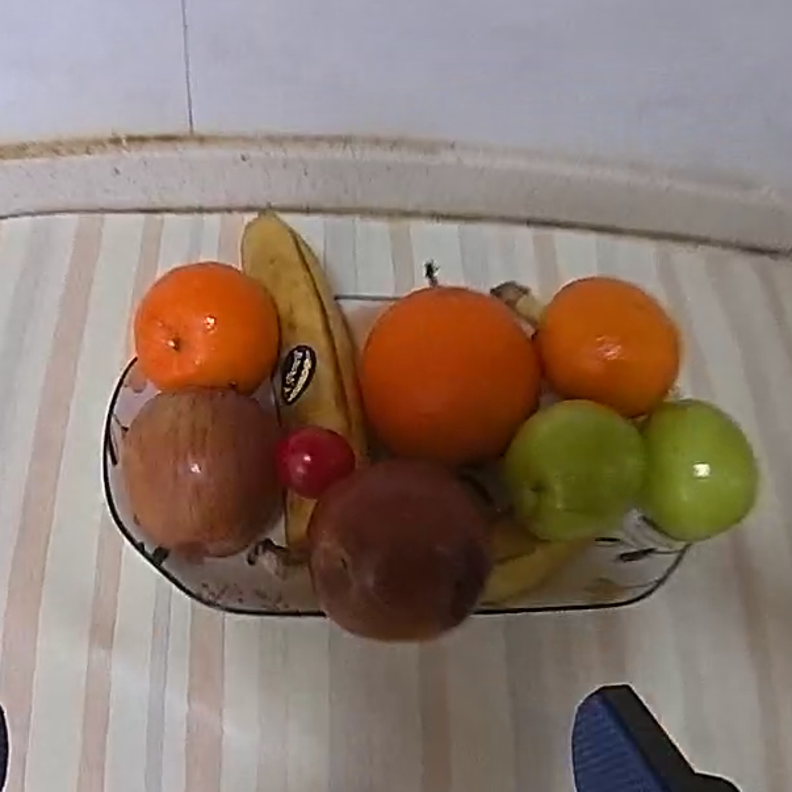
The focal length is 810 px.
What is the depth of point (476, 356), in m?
0.316
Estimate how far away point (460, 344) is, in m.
0.318
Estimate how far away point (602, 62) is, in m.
0.362
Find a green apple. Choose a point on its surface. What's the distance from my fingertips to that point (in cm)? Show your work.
Where the fingertips would meet: pixel (279, 682), depth: about 13.1 cm
Green apple: pixel (575, 459), depth: about 28.8 cm
Forward = object depth - fingertip depth = 28.8 - 13.1 = 15.7 cm
Right of the fingertips: about 11.1 cm
Down from the fingertips: about -4.0 cm
Total distance = sqrt(forward^2 + right^2 + down^2) = sqrt(15.7^2 + 11.1^2 + (-4.0)^2) = 19.6 cm
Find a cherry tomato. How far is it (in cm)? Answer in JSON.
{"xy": [313, 452], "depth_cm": 30.9}
